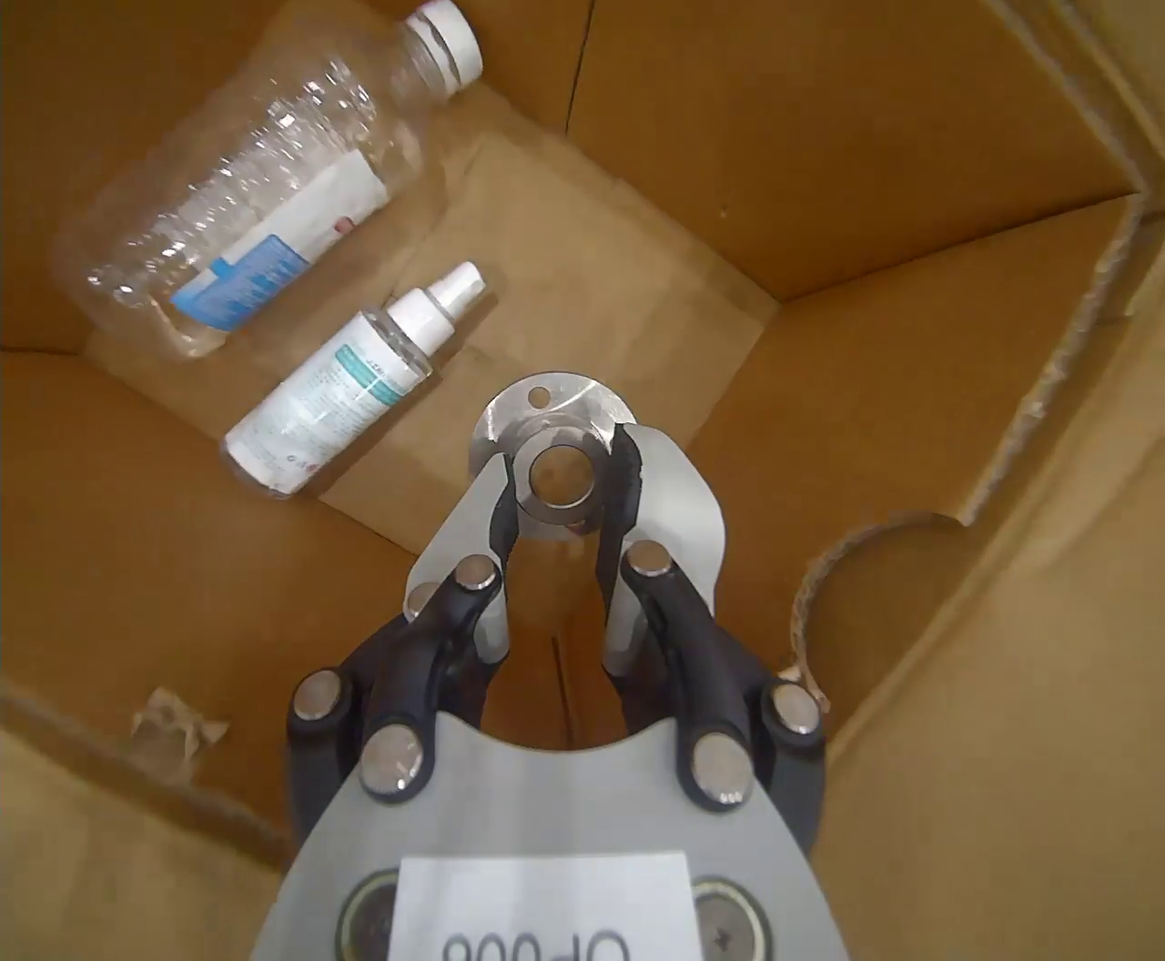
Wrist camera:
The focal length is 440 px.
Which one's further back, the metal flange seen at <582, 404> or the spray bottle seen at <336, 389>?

the spray bottle

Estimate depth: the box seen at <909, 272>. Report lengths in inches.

5.7 inches

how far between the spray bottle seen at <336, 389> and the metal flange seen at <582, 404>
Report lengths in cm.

11.9 centimetres

